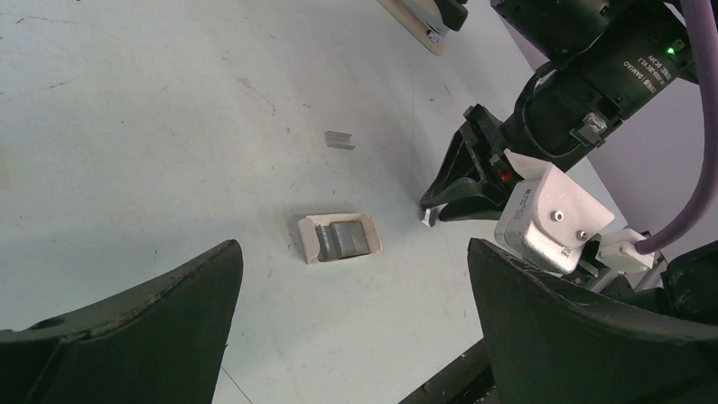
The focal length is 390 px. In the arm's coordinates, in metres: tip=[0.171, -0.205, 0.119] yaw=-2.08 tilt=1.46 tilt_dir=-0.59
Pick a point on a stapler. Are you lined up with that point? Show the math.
Stapler: at (427, 7)
Where the gripper would land if it went straight down: (248, 319)
Error right in the picture ≈ 0.158 m
Error up in the picture ≈ 0.402 m
Picture right, in the arm's axes = (cos(yaw), sin(yaw)) = (cos(-2.08), sin(-2.08)) = (-0.487, -0.873)
Picture up, in the arm's axes = (-sin(yaw), cos(yaw)) = (0.873, -0.487)
Move = error right × picture right + error up × picture up = 0.158 × (-0.487, -0.873) + 0.402 × (0.873, -0.487) = (0.274, -0.334) m
Goal = tip + move = (0.171, -0.205) + (0.274, -0.334) = (0.445, -0.539) m
Distance to move = √(0.274² + (-0.334)²) = 0.432 m
Lined up (within 0.02 m)? 0.432 ≥ 0.02, so no
